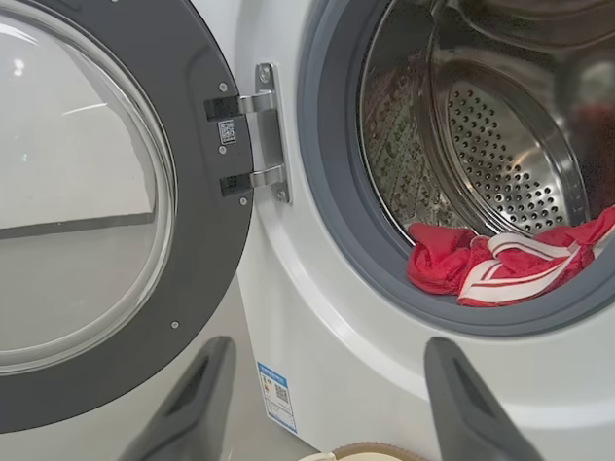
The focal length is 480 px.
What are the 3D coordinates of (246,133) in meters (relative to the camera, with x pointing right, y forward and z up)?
(-0.063, 0.503, 0.095)

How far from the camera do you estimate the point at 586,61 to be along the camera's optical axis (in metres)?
0.626

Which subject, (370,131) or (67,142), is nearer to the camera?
(67,142)

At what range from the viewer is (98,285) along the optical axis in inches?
17.70

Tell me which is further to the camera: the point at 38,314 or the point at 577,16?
the point at 577,16

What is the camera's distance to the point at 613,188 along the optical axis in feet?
2.077

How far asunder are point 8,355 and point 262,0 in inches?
15.69

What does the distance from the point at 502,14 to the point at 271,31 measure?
0.368 meters

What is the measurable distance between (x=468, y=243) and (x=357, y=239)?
0.429 ft

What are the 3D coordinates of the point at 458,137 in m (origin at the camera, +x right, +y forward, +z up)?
(0.240, 0.800, 0.147)

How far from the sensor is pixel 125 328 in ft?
1.533

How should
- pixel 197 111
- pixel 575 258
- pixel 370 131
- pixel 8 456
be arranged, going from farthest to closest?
1. pixel 8 456
2. pixel 370 131
3. pixel 197 111
4. pixel 575 258

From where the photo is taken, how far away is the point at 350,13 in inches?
17.29

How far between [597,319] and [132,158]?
0.404 metres

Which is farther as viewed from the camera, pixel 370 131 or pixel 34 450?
pixel 34 450

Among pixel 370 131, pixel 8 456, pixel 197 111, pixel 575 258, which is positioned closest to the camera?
pixel 575 258

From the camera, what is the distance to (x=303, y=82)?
47.8cm

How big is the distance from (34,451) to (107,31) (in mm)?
689

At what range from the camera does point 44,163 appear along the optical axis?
1.329 ft

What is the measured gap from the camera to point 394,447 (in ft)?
1.650

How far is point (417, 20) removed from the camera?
0.700 meters

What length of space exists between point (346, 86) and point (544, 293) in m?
0.276

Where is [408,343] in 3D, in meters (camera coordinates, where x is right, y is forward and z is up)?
(0.103, 0.484, -0.117)
